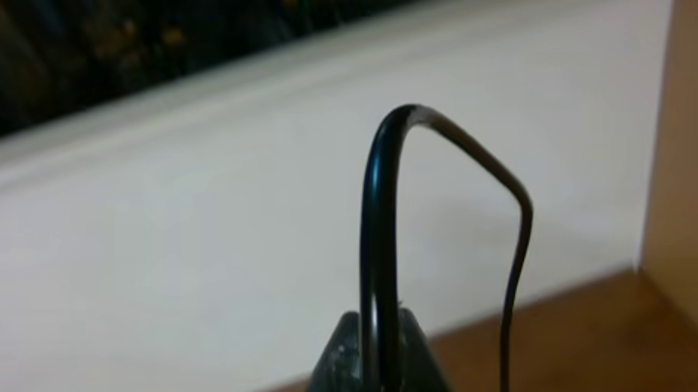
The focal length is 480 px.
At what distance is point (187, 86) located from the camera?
0.425 meters

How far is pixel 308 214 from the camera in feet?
1.607

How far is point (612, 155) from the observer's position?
0.521 meters

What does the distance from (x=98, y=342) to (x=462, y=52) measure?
1.556 ft

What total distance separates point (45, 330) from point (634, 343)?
0.622 meters

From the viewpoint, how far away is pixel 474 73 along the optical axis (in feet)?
1.476

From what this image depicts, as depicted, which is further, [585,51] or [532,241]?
[532,241]

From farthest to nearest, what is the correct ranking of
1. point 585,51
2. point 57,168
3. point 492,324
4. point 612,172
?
1. point 492,324
2. point 612,172
3. point 585,51
4. point 57,168

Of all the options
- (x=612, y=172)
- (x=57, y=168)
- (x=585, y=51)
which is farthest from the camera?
(x=612, y=172)

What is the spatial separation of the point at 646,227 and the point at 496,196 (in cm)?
20.5

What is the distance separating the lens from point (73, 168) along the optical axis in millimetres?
429

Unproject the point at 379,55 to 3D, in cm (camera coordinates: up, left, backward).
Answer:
(12.7, -2.8, -43.1)

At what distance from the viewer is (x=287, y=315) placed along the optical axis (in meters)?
0.548

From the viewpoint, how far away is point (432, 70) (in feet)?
1.450

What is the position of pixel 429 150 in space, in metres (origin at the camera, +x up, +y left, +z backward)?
(0.046, -0.082, -0.481)

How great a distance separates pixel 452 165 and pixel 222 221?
23.7 centimetres

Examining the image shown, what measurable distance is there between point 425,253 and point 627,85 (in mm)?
275

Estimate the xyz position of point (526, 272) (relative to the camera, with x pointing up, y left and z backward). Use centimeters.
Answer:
(-9.4, -21.9, -58.6)

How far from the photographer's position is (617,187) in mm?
546

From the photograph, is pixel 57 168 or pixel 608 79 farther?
pixel 608 79

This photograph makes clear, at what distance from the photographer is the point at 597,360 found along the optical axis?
0.514m

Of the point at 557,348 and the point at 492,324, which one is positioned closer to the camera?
the point at 557,348
